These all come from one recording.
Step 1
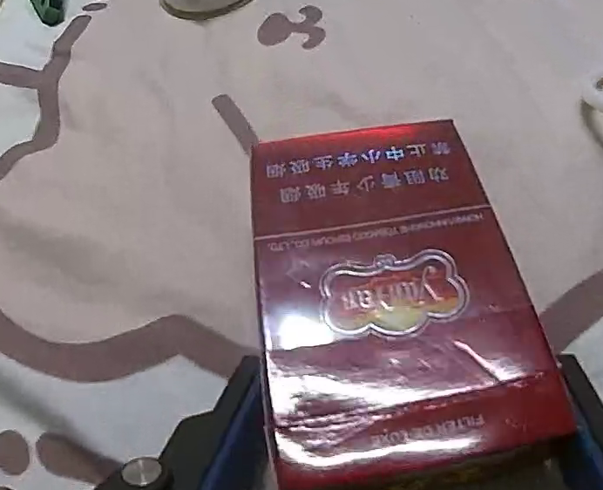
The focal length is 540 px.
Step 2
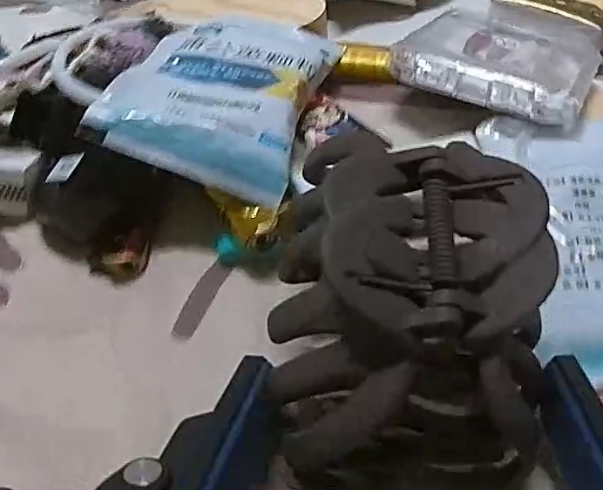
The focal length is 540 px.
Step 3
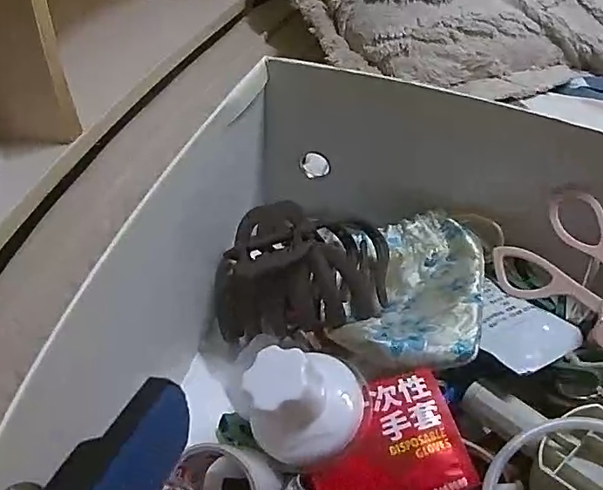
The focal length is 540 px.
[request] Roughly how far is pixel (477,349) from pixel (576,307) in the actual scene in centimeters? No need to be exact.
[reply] 9 centimetres.
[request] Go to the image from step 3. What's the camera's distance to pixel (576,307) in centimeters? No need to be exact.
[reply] 27 centimetres.
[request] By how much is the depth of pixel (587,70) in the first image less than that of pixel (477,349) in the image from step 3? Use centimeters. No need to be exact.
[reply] 5 centimetres.
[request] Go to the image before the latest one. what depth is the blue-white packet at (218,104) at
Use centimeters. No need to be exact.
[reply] 17 centimetres.
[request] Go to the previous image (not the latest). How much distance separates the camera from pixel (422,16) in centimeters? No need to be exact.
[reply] 24 centimetres.
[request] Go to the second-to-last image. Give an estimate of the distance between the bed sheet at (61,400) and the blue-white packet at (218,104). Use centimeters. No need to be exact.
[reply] 10 centimetres.
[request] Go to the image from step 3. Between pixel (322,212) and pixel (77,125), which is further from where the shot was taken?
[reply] Pixel (77,125).
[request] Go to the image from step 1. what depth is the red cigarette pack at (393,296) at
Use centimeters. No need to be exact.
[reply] 10 centimetres.
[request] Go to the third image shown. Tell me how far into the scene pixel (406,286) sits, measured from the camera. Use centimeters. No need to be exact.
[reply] 26 centimetres.
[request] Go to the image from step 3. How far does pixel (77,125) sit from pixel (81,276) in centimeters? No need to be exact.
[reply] 15 centimetres.
